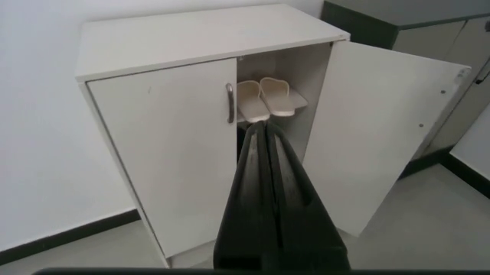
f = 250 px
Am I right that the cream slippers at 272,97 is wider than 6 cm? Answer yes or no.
yes
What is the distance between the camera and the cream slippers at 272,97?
65.9 cm, roughly.
